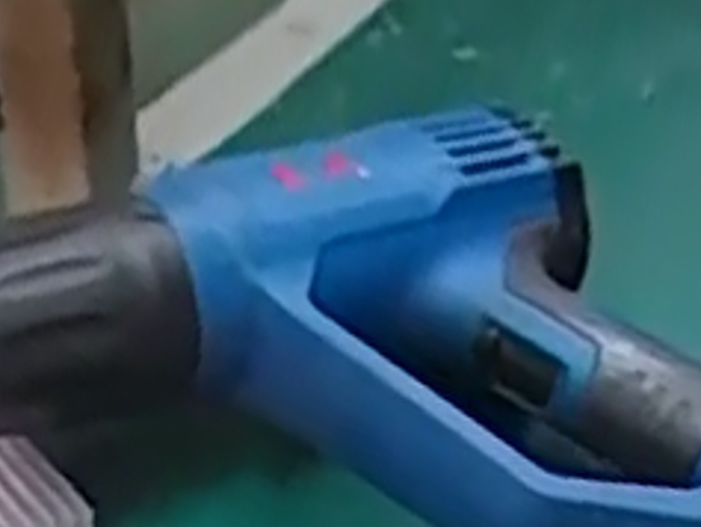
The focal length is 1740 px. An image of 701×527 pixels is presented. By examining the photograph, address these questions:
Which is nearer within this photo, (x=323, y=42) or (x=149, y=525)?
(x=149, y=525)

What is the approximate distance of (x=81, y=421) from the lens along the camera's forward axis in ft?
1.609

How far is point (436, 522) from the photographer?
48.0 centimetres

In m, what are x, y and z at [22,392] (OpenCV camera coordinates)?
(-0.090, 0.035, 0.475)

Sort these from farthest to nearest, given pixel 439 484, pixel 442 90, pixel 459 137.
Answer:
pixel 442 90 → pixel 459 137 → pixel 439 484

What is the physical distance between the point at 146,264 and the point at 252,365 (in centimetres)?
4.3

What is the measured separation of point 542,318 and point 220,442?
0.103 meters

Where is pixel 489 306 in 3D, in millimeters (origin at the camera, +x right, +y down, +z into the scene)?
(42, 13, 524)

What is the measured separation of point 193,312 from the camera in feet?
1.635

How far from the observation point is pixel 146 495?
500 mm

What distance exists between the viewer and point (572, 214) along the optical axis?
565 mm

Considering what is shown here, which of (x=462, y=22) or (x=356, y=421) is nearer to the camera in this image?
(x=356, y=421)

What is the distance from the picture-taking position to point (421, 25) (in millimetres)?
864

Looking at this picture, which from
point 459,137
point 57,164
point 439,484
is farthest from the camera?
point 57,164

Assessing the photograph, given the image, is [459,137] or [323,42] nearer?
[459,137]

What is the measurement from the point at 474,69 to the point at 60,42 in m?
0.255

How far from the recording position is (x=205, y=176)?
1.752ft

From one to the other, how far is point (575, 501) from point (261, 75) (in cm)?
48.0

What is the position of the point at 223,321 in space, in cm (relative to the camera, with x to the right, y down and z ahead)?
(-3.7, 1.7, 50.0)

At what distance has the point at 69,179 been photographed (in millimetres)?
660

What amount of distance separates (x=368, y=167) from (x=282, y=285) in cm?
5.4

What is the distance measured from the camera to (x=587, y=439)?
1.714 ft

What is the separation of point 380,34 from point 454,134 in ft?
1.028
